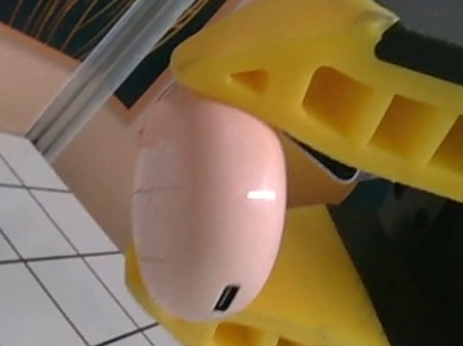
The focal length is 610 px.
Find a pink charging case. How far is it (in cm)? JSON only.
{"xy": [207, 201], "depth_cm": 10.3}
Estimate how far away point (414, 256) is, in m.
0.165
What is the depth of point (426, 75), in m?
0.096
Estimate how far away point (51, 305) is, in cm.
51.6
